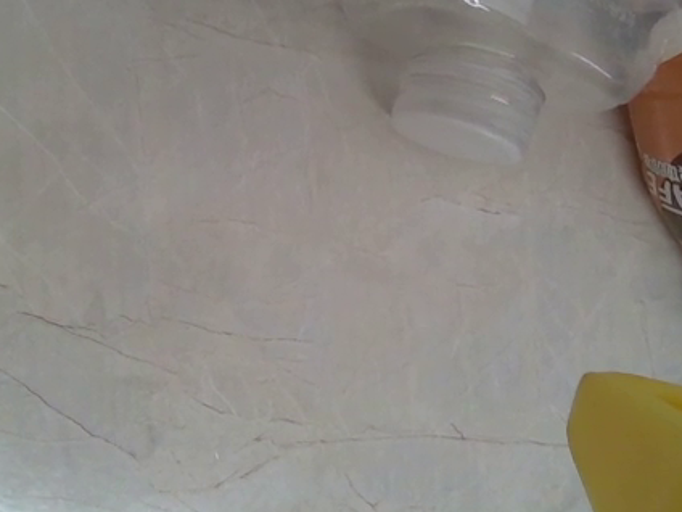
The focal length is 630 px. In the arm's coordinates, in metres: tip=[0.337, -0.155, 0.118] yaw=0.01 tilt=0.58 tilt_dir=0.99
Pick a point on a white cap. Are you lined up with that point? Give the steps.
White cap: at (470, 103)
Spot straight below the gripper: (136, 295)
Offset right in the image ≈ 0.086 m
Offset up in the image ≈ 0.055 m
Image right, in the arm's axes = (cos(yaw), sin(yaw)) = (cos(0.01), sin(0.01)) = (1.000, 0.010)
Image up, in the arm's axes = (-sin(yaw), cos(yaw)) = (-0.010, 1.000)
Move = offset right · image right + offset up · image up = 0.086 · (1.000, 0.010) + 0.055 · (-0.010, 1.000) = (0.085, 0.056) m
Target = tip + move = (0.337, -0.155) + (0.085, 0.056) = (0.422, -0.099) m
Distance to move = √(0.085² + 0.056²) = 0.102 m
Lined up (within 0.02 m)? 0.102 ≥ 0.02, so no
